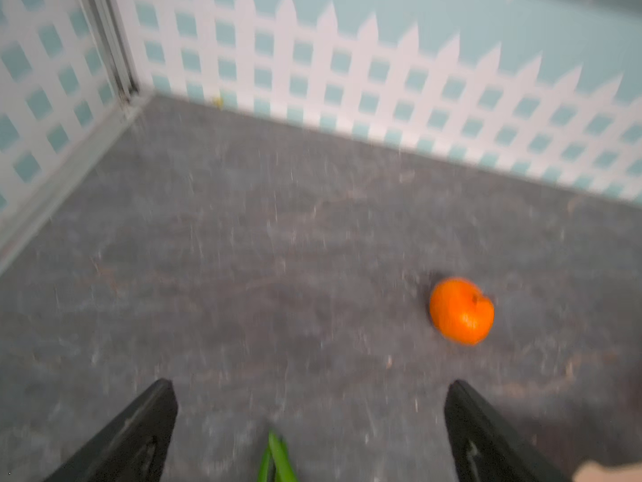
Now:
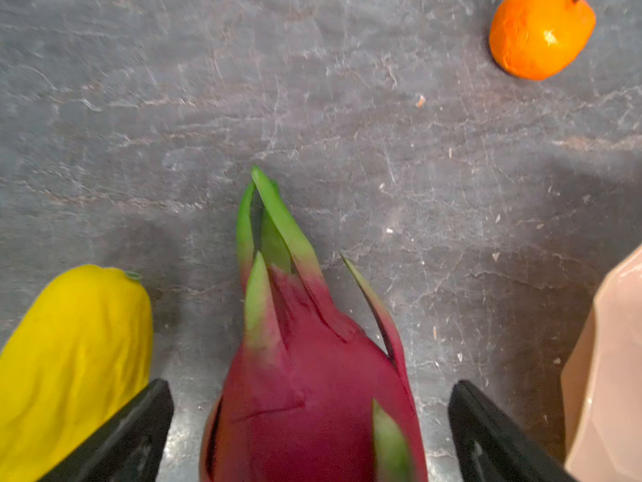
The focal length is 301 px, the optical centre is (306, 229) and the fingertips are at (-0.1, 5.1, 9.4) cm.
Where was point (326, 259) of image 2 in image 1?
out of view
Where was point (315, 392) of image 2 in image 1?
out of view
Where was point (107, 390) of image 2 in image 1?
out of view
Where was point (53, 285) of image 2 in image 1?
out of view
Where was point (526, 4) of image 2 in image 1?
[445, 300]
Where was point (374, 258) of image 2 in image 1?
out of view
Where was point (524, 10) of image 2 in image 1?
[445, 304]
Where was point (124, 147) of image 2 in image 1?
[177, 417]
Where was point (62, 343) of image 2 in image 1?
out of view
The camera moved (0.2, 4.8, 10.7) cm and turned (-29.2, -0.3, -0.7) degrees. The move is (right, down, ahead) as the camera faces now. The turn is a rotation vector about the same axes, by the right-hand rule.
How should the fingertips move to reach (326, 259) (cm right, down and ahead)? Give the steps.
Match in image 1: out of view, so can't triangulate
Estimated depth ≈ 18.6 cm
Right of the camera ≈ 1.3 cm
Down from the camera ≈ 1.7 cm
From the fingertips = (right, down, depth) − fingertips = (1.3, 1.7, 18.6) − (-0.1, 5.1, 9.4) = (1.4, -3.4, 9.2) cm
Is that point where the fingertips would close? no
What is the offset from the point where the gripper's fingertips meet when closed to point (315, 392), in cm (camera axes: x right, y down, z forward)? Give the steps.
Match in image 1: out of view, so can't triangulate
Estimated depth ≈ 9.3 cm
Right of the camera ≈ 0.3 cm
Down from the camera ≈ 4.7 cm
From the fingertips = (right, down, depth) − fingertips = (0.3, 4.7, 9.3) − (-0.1, 5.1, 9.4) = (0.4, -0.4, -0.1) cm
Is that point where the fingertips would close? yes
